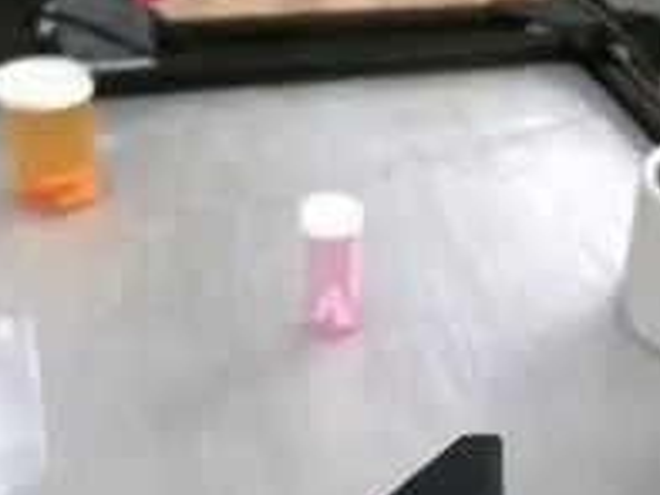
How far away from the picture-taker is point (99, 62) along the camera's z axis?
700mm

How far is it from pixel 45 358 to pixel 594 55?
421mm

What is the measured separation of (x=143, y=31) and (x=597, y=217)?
12.13 inches

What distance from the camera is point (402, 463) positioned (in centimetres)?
43.8

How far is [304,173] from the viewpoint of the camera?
24.72 inches

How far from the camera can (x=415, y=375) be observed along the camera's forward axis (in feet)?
1.59

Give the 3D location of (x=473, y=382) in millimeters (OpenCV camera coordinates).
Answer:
(63, 59, 478)

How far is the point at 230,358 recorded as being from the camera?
19.51 inches

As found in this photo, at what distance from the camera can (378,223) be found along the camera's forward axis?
584 mm

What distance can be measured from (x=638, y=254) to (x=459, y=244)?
10.7 cm

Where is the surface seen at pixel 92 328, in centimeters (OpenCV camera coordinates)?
(-10.0, 3.6, 51.6)

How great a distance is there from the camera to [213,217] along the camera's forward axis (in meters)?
0.59

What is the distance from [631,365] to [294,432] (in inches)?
6.03

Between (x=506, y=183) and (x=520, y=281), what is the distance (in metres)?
0.09

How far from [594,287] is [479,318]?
0.213 feet

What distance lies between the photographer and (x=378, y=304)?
0.53m

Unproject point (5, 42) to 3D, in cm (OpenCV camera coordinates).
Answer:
(-17.5, -11.4, 67.7)

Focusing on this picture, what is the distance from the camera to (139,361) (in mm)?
495
